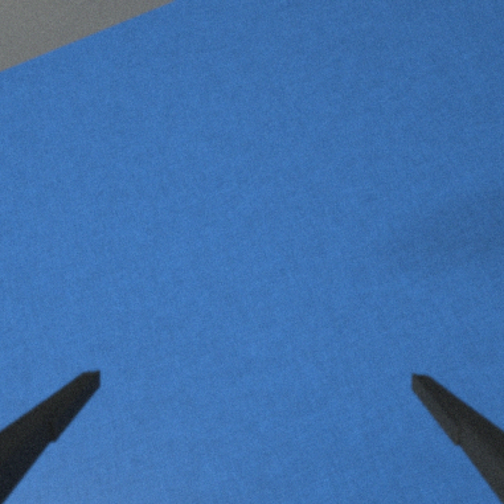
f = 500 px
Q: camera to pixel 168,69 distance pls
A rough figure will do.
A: 34 cm
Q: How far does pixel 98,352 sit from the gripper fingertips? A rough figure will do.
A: 15 cm
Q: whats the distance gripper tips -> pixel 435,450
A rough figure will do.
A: 13 cm
